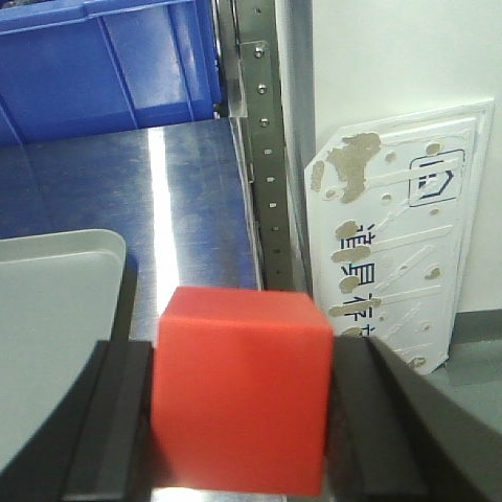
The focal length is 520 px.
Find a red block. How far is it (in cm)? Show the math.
Location: (244, 355)
Opposite edges: (153, 385), (327, 395)
Size in the image = √((327 − 153)² + (395 − 385)²) = 174 px
Real size ≈ 3.2 cm
Distance from the camera = focal length × real size ÷ size in the image = 520 × 3.2 ÷ 174 = 9.6 cm
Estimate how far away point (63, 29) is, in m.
0.518
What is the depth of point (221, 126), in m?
0.563
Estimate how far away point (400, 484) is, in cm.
7.6
